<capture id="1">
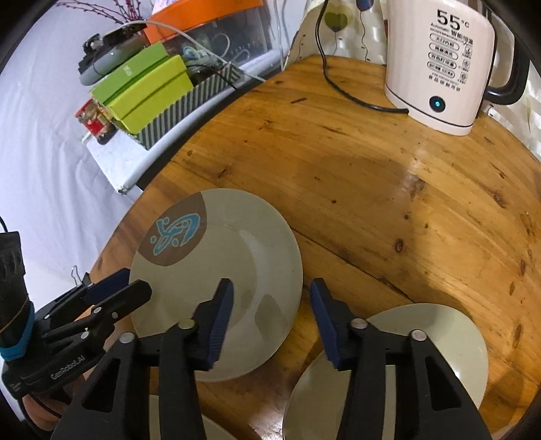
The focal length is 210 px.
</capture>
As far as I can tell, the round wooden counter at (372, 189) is 15.9 cm from the camera.
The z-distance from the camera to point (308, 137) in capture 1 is 20.1 cm.
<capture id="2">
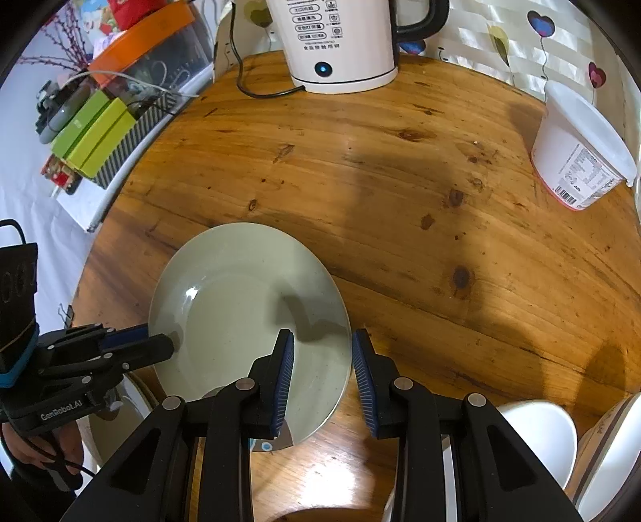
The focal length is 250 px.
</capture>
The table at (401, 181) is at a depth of 18.2 cm.
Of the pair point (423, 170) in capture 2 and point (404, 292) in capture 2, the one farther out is point (423, 170) in capture 2.
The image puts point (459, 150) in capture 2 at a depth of 18.2 cm.
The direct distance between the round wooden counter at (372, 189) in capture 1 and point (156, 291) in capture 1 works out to 20.4 cm.
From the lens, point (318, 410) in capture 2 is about 12.4 cm away.
